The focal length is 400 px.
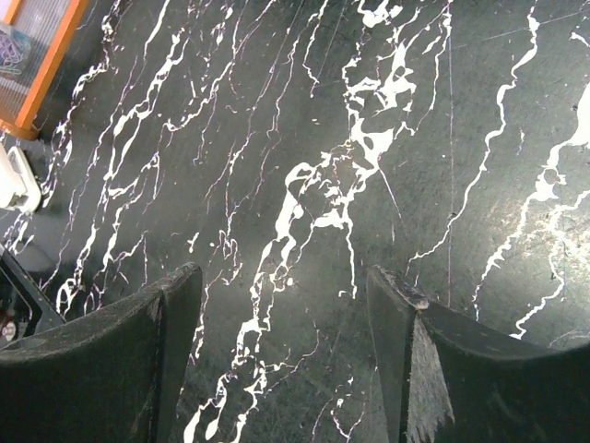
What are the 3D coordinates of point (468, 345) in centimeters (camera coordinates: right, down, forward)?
(3.1, 2.2, 7.1)

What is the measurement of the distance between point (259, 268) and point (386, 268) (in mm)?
86

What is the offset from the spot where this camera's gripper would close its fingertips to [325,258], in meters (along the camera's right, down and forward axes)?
(0.023, 0.003, 0.084)

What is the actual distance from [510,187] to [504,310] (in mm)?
57

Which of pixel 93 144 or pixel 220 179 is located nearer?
pixel 220 179

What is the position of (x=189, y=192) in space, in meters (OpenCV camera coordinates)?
(-0.081, -0.022, 0.309)

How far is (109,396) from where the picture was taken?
79 mm

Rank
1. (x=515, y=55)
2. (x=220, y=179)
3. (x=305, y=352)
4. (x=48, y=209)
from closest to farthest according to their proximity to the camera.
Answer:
(x=515, y=55) → (x=305, y=352) → (x=220, y=179) → (x=48, y=209)

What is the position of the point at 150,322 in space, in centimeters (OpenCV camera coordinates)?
(-3.6, 2.5, 10.0)

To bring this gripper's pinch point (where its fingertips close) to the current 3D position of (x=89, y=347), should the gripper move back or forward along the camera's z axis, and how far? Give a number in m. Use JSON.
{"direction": "back", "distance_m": 0.076}

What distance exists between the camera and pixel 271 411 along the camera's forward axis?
0.235 m

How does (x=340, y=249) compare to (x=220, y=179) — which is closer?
(x=340, y=249)

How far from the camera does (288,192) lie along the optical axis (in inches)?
10.13

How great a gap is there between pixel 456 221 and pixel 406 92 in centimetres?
8.0

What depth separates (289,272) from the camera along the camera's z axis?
24.6 cm

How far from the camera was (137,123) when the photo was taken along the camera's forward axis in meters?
0.363

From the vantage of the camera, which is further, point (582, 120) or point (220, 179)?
point (220, 179)

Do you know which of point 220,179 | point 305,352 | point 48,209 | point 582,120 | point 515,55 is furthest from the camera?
point 48,209

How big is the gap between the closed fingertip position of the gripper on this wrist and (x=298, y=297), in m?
0.094

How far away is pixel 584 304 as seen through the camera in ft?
0.533

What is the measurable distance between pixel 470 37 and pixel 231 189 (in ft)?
0.572

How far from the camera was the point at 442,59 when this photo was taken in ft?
0.711

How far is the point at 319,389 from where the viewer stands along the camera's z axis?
0.221m

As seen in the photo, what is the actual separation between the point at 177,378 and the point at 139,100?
12.29 inches

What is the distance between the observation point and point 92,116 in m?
0.410

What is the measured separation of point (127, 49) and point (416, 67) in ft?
0.990

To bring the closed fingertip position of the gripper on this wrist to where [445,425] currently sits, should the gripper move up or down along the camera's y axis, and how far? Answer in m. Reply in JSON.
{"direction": "down", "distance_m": 0.019}
